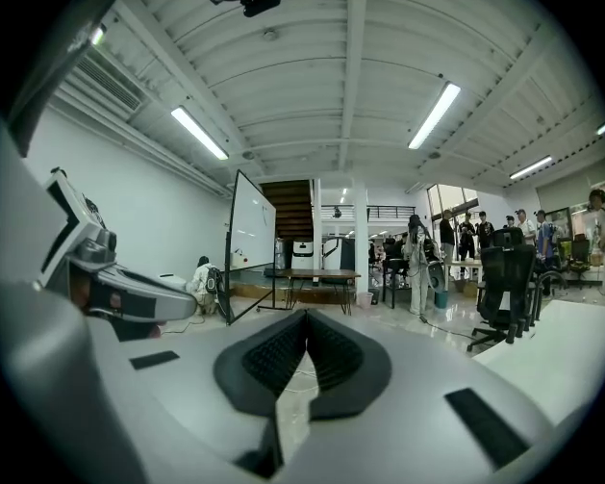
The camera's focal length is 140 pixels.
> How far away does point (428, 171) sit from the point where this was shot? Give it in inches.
The camera is 99.1 in from point (428, 171).
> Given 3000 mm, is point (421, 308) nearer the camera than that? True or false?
true
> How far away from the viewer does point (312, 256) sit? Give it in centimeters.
Estimated at 367.0 cm.
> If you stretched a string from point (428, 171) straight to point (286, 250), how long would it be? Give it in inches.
About 162.6 in.
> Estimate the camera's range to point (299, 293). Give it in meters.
The depth is 2.786 m.
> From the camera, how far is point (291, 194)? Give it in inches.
It's about 151.6 in away.
